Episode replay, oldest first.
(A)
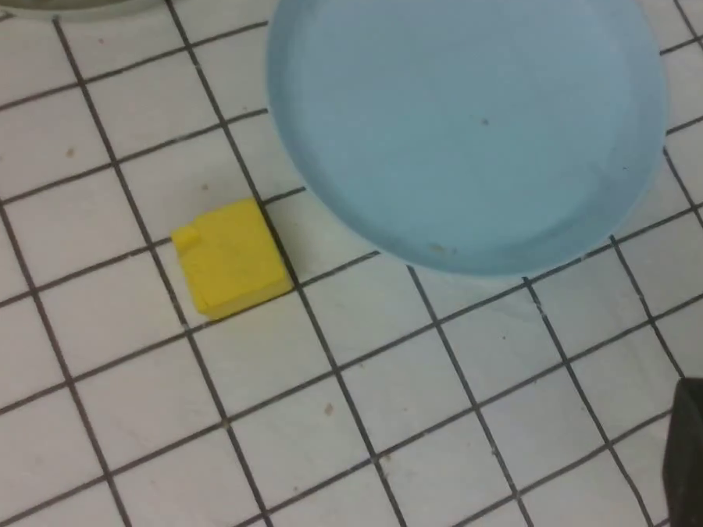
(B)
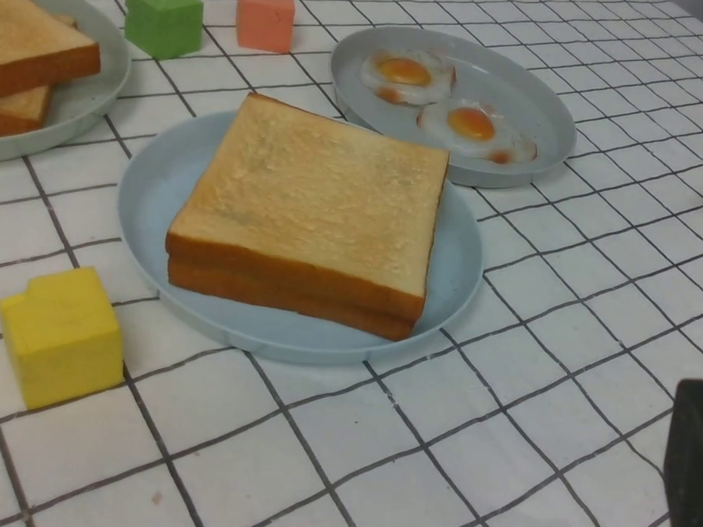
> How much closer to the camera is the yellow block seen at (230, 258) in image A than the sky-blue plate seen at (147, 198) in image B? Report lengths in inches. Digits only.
3.8
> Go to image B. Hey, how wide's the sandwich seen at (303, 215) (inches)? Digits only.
4.7
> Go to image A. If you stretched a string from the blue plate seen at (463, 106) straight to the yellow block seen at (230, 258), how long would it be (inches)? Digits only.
5.5
